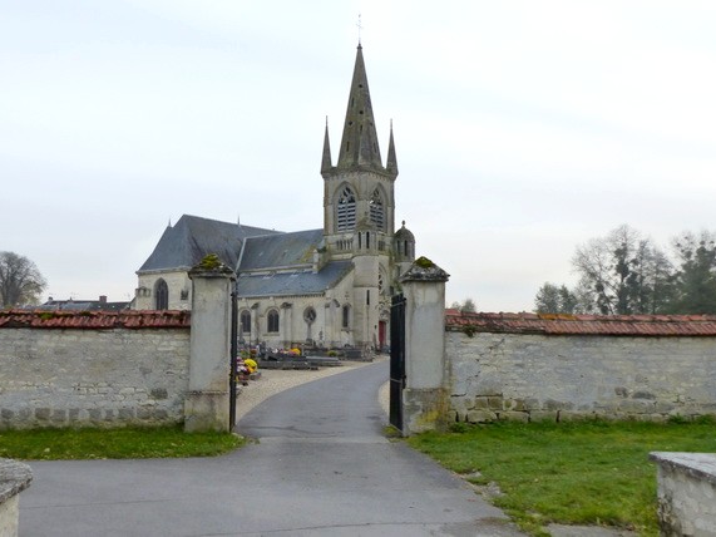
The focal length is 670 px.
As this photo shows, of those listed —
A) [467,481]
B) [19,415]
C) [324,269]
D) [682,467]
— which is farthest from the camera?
[324,269]

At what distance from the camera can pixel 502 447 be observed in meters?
10.0

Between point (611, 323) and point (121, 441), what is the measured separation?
8668mm

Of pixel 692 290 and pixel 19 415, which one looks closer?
pixel 19 415

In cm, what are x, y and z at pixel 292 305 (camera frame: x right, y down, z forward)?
(-543, 307, 5569)

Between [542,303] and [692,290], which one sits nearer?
[692,290]

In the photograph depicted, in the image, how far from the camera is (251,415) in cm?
1461

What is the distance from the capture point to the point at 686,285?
145 ft

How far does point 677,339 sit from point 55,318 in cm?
1106

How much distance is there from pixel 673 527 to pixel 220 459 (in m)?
5.85

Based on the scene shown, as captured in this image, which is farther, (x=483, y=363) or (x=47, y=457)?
(x=483, y=363)

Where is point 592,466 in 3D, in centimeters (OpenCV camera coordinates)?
(290, 244, 838)

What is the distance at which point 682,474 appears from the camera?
17.5 feet

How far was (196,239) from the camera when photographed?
63690 mm

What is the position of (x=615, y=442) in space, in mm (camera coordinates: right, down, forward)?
(3921, 2651, 10345)

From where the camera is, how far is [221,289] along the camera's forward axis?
1130 centimetres

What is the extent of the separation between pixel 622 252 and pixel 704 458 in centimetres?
4828

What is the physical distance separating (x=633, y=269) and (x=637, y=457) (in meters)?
44.9

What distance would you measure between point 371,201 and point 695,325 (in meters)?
47.4

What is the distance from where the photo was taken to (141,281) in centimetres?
6473

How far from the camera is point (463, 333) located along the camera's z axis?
39.1 feet

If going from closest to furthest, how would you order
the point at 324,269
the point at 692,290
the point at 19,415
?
the point at 19,415 < the point at 692,290 < the point at 324,269

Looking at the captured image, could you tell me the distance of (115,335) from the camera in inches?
443
